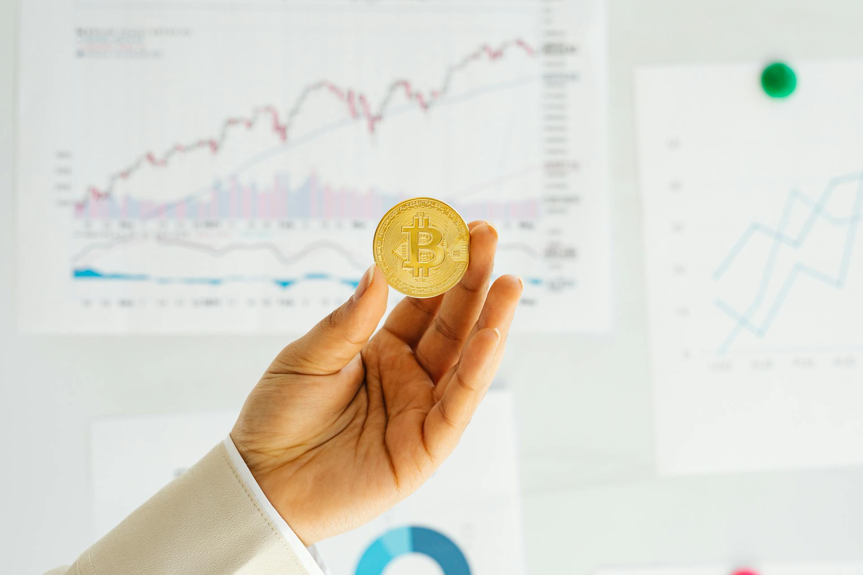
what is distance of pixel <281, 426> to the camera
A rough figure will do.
The distance between the lens and pixel <281, 426> is 0.27 m.

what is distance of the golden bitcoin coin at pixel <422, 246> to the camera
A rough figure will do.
The distance between the lens and the golden bitcoin coin at pixel <422, 246> is 0.29 m.

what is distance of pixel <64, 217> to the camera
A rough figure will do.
The distance between the lens and pixel <64, 217> is 0.39 m.

